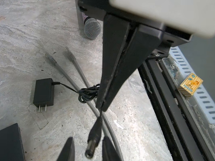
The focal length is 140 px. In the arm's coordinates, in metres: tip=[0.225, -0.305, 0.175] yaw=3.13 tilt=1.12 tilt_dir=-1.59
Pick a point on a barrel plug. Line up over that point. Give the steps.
Barrel plug: at (93, 140)
Going straight down, the gripper lands at: (86, 142)
Offset right in the image ≈ 0.004 m
Offset up in the image ≈ 0.000 m
Image right, in the arm's axes = (cos(yaw), sin(yaw)) = (cos(3.13), sin(3.13)) = (-1.000, 0.012)
Image up, in the arm's axes = (-sin(yaw), cos(yaw)) = (-0.012, -1.000)
Move = offset right · image right + offset up · image up = 0.004 · (-1.000, 0.012) + 0.000 · (-0.012, -1.000) = (-0.004, 0.000) m
Target = tip + move = (0.225, -0.305) + (-0.004, 0.000) = (0.221, -0.305) m
Length of the move = √((-0.004)² + 0.000²) = 0.004 m
Lined up before the move (within 0.02 m)? 0.004 < 0.02, so yes
